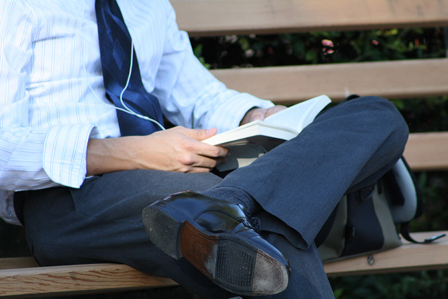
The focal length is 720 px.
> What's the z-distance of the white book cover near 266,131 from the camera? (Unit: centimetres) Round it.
131 cm
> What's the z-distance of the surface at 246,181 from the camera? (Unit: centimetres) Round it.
123 cm
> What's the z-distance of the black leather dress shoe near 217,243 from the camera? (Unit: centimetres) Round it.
112 cm
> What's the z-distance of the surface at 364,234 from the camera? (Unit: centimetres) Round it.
148 cm
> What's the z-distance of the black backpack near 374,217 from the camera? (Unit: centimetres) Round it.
150 cm
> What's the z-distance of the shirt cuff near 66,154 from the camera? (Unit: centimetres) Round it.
130 cm
